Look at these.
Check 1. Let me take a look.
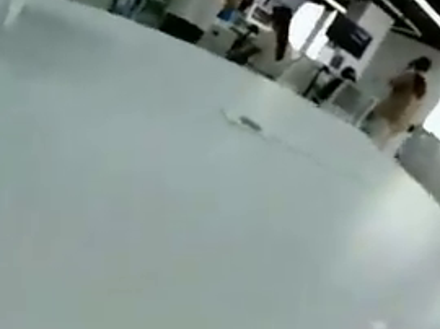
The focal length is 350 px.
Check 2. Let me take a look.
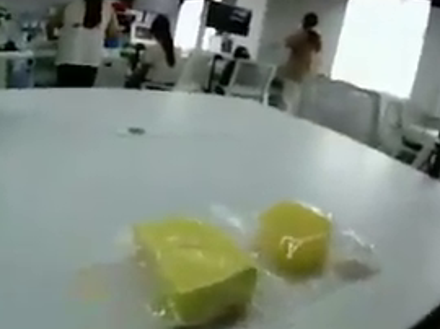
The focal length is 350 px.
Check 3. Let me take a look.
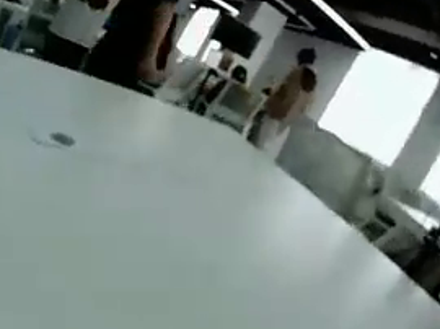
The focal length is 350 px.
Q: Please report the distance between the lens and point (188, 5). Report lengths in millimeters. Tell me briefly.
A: 3282 millimetres.
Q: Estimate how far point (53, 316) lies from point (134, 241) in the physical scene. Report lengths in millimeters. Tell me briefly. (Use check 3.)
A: roughly 141 millimetres
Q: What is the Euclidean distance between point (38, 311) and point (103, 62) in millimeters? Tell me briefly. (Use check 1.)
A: Just about 402 millimetres.
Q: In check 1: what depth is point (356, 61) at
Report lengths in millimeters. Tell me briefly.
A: Depth: 3582 millimetres.
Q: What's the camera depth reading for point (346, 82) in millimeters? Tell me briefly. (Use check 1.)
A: It's roughly 3001 millimetres from the lens.
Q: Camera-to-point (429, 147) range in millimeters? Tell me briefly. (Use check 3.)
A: Maybe 4084 millimetres.
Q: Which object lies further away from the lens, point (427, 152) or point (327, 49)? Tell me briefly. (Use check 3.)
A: The farther one is point (327, 49).
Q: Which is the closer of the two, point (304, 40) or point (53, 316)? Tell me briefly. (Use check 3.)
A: Looks like point (53, 316).
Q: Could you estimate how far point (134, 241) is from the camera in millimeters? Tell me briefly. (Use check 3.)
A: Point (134, 241) sits about 335 millimetres away.
